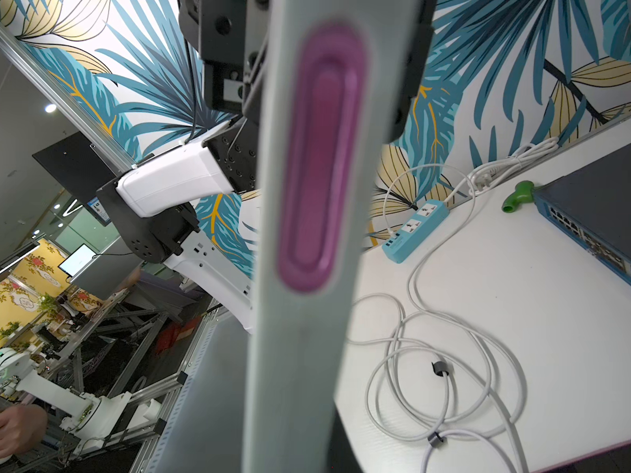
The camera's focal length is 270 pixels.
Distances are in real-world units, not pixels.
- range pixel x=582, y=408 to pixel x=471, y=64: 53.6 centimetres
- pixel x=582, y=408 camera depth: 29.3 centimetres
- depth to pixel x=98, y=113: 62.3 centimetres
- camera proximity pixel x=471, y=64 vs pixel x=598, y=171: pixel x=598, y=171
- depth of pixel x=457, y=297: 46.0 centimetres
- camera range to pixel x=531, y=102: 56.4 centimetres
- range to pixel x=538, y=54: 52.2 centimetres
